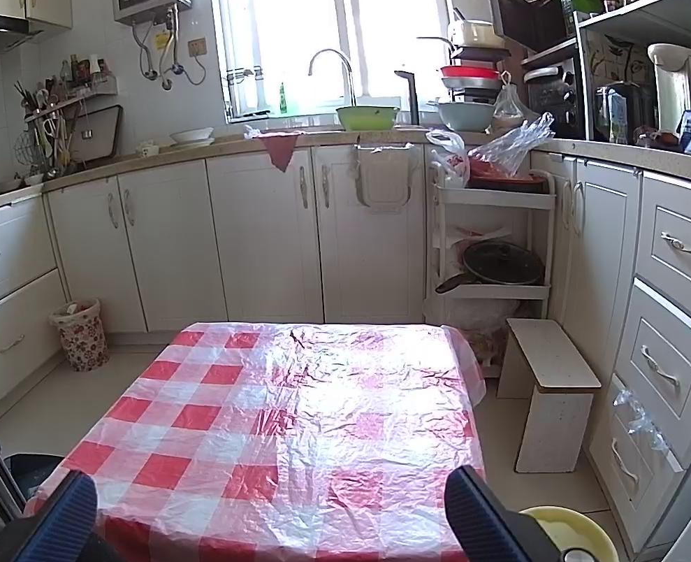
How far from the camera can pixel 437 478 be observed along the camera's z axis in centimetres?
40.6

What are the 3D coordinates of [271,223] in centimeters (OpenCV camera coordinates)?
(-24.9, -20.1, 146.5)

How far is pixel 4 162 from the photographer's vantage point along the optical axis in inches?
66.71

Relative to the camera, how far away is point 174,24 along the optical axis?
5.365ft

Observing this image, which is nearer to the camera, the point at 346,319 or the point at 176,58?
the point at 346,319

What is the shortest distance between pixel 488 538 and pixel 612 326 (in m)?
0.97

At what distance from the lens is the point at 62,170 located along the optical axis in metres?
1.74

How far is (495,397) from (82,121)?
7.088ft

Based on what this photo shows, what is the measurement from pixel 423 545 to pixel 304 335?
46.9 cm

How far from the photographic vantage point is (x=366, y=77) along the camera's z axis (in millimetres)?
1875

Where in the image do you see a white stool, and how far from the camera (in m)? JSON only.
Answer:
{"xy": [555, 400], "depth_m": 0.878}

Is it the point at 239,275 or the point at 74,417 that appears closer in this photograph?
the point at 74,417

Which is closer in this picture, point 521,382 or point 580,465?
point 580,465

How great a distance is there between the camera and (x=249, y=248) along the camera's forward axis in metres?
1.50

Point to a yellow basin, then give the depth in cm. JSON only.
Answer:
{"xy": [575, 536], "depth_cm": 50.8}

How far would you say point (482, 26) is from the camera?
1.47 m

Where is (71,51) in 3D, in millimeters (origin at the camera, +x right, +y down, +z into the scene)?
(-1336, -1301, 1702)

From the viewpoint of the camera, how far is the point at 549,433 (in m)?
0.91

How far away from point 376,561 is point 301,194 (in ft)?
4.10
